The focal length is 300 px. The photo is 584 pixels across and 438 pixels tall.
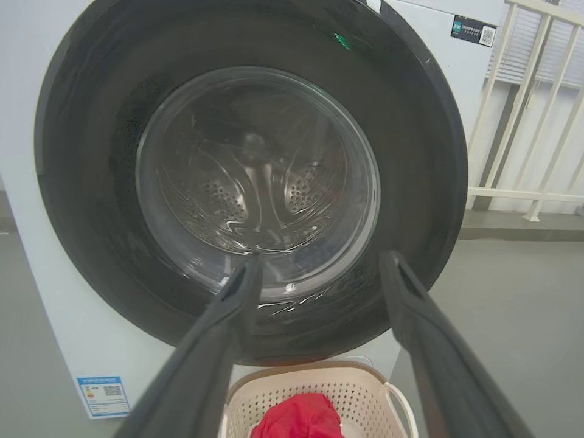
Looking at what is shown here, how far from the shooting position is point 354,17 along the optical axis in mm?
308

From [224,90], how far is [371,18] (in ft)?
0.603

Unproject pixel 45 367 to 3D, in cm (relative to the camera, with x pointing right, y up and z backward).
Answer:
(-56.6, -34.3, -69.7)

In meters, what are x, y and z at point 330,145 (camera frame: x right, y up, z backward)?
(0.056, 0.103, -0.424)

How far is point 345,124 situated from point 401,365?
0.653m

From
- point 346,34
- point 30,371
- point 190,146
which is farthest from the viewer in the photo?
point 30,371

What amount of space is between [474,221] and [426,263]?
1.479m

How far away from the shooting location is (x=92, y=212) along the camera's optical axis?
38.2 cm

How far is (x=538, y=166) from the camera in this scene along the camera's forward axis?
157.1 centimetres

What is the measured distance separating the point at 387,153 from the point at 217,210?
26.8cm

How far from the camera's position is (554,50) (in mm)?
1290

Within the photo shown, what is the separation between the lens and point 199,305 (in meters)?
0.449

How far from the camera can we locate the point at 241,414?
1.669 feet

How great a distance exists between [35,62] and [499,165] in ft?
6.471

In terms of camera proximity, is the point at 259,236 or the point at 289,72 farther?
the point at 259,236

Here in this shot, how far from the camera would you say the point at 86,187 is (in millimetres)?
371

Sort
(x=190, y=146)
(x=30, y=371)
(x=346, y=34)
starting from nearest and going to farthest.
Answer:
(x=346, y=34) → (x=190, y=146) → (x=30, y=371)

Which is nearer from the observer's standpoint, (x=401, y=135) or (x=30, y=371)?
(x=401, y=135)

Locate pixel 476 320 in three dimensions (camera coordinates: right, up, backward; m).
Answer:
(0.623, -0.346, -0.915)

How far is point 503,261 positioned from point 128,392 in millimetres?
1537

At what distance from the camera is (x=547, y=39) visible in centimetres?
127.5

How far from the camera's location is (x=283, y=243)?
50.1 cm

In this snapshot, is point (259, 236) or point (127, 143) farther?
point (259, 236)
